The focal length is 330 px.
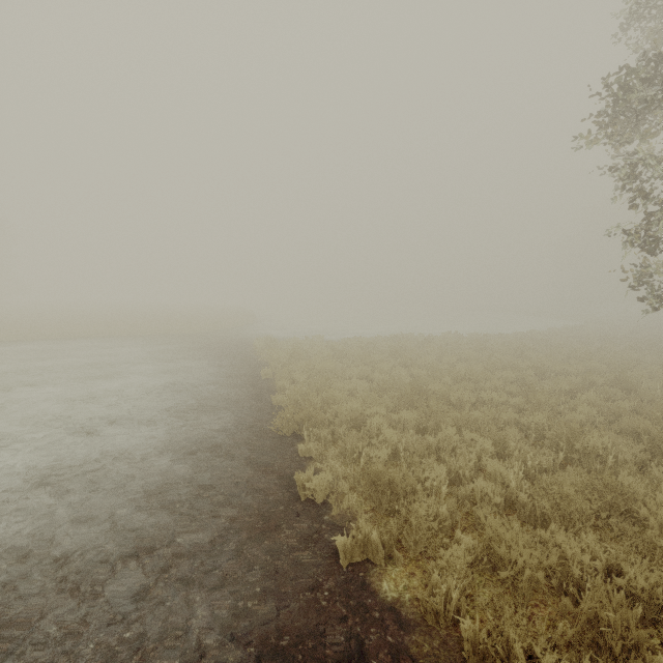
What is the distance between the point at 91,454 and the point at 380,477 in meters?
5.29

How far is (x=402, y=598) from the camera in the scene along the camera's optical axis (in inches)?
128

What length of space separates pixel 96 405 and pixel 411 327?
26.4 m

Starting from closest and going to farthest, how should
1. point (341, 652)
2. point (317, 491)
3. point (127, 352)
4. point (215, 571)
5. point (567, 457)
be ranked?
point (341, 652) < point (215, 571) < point (317, 491) < point (567, 457) < point (127, 352)

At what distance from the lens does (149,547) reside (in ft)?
12.7

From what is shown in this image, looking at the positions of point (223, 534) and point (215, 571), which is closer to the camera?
point (215, 571)

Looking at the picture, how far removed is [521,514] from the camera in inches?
174

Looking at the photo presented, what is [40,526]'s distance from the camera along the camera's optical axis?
13.7 feet

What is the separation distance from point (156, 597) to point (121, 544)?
102 cm

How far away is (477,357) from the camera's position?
45.8 ft

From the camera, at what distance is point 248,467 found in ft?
18.4

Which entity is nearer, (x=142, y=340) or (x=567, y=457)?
(x=567, y=457)

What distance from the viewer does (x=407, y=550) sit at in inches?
149

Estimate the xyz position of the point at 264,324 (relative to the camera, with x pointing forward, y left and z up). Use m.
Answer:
(29.64, 5.97, 0.60)

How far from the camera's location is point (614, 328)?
25844 mm

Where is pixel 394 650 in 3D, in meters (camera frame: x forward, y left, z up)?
(2.77, -0.52, -2.67)

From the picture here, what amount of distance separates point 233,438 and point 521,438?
5.78 m

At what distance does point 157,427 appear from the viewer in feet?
23.7

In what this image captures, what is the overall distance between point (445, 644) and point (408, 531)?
39.6 inches

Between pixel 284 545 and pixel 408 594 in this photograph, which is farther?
pixel 284 545

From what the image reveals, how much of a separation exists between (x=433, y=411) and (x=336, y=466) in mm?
2486

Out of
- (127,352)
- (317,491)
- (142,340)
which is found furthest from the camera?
(142,340)
